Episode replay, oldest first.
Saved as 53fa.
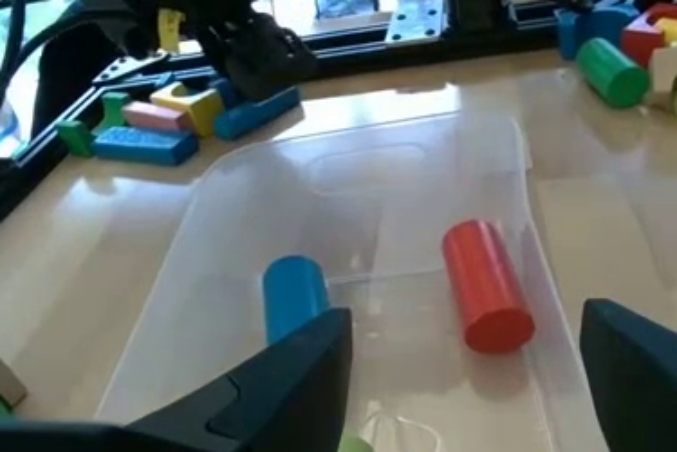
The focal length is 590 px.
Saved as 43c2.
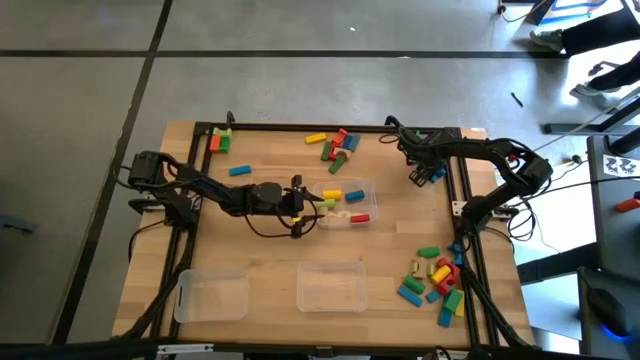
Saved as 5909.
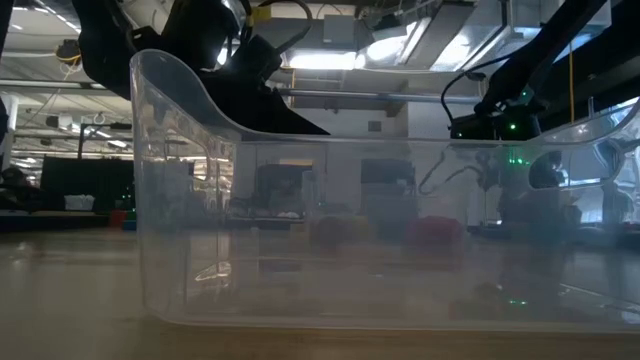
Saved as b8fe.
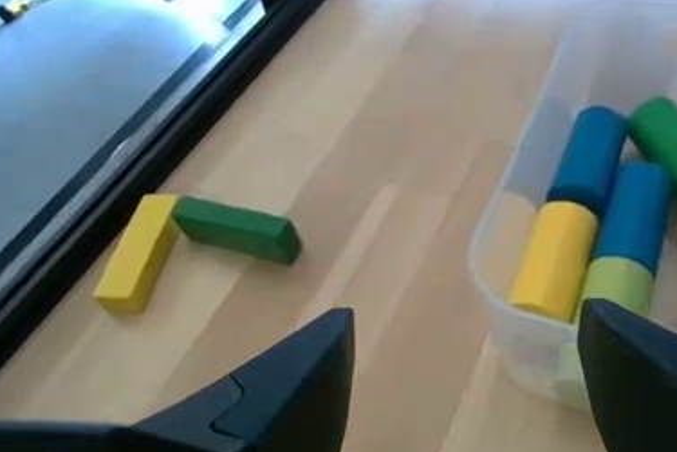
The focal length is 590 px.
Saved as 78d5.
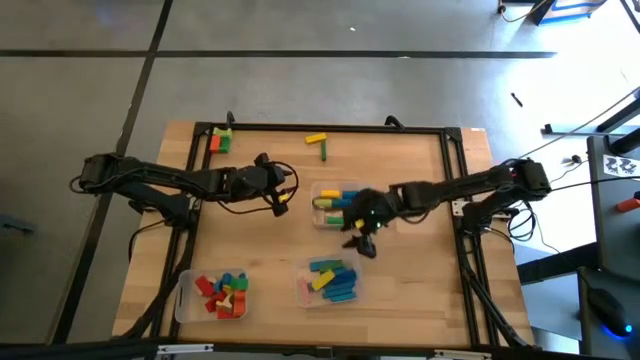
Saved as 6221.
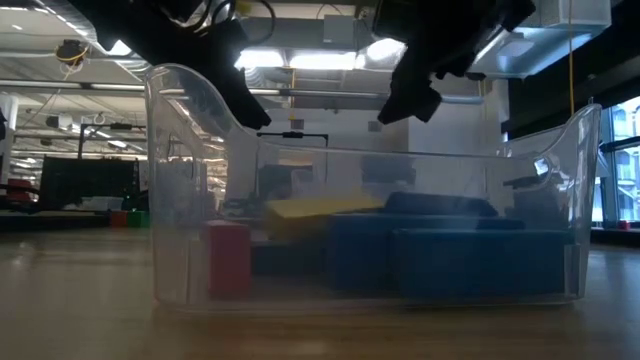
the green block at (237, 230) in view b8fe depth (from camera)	33 cm
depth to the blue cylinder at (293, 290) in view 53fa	26 cm
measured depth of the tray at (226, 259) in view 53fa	34 cm
